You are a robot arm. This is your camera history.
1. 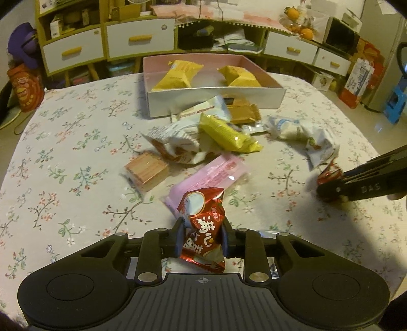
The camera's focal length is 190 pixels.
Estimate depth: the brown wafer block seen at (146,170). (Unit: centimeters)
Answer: 20.1 centimeters.
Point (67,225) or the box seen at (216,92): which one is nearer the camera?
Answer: Point (67,225).
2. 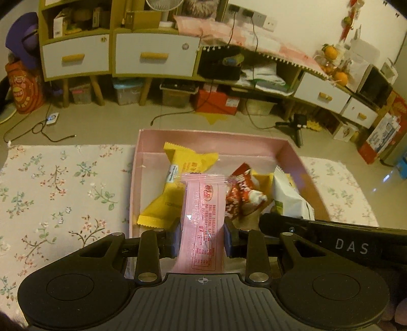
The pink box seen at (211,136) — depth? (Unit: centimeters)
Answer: 28.2 centimeters.
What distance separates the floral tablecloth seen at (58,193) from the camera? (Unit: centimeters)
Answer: 20.7 centimeters.
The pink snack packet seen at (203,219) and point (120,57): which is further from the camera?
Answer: Point (120,57).
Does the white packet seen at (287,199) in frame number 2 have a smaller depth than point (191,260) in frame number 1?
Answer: No.
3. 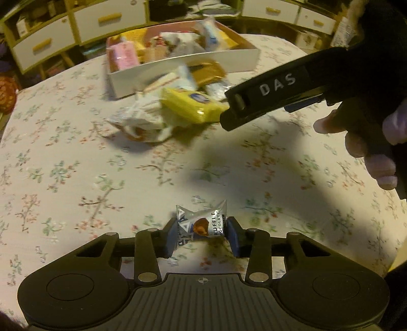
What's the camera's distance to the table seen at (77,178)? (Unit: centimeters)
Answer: 19.2 centimeters.
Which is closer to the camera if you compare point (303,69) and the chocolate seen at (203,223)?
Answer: Point (303,69).
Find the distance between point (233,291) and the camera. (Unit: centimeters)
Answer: 5.4 centimeters.
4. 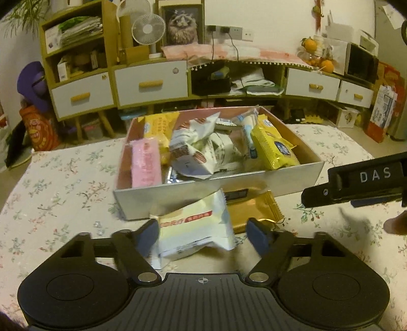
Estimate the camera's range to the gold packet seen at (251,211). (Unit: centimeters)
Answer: 19.2 centimeters.
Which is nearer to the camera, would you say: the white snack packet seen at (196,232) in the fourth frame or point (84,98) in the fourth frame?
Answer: The white snack packet seen at (196,232) in the fourth frame.
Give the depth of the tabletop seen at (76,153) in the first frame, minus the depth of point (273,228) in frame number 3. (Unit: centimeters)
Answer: 5.9 centimeters.
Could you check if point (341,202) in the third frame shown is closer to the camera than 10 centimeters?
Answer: No.
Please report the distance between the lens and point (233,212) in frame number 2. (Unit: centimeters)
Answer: 21.2 centimeters.
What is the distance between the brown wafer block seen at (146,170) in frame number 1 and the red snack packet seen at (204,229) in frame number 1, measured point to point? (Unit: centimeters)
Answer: 10.8 centimeters.
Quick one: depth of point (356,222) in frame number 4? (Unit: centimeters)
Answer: 18.7 centimeters.
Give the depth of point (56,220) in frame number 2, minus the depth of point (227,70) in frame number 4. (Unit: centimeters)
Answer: -66.8 centimeters.
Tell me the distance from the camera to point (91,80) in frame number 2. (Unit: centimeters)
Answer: 72.4 centimeters.
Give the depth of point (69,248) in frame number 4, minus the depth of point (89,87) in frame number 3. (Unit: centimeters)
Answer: -20.3 centimeters.
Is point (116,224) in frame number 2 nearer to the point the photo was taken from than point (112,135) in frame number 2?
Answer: Yes.
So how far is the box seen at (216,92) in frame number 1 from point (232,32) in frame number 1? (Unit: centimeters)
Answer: 99.5 centimeters.
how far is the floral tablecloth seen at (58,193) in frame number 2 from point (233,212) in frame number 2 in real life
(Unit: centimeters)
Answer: 23.6 centimeters.
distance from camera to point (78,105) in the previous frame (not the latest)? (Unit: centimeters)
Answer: 25.1 centimeters.
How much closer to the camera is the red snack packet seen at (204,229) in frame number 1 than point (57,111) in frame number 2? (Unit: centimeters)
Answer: 63.5 centimeters.
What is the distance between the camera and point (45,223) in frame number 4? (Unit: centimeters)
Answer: 19.1 centimeters.
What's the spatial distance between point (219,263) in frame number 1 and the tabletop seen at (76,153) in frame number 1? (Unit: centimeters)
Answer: 24.5 centimeters.
